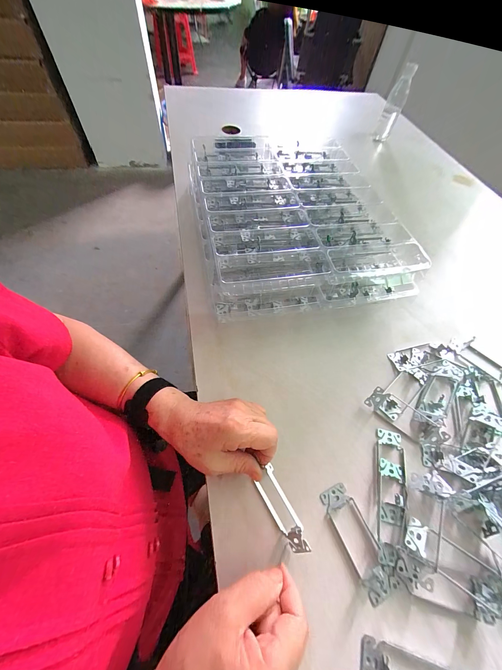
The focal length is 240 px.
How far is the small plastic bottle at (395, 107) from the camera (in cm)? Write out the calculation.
Edge pixels: (413, 62), (377, 142)
Actual span: about 26.4 cm
Span in pixels = sqrt((413 - 377)^2 + (142 - 62)^2) = 88 px
Depth = focal length * actual span / span in pixels = 240 * 26.4 / 88 = 72.0 cm
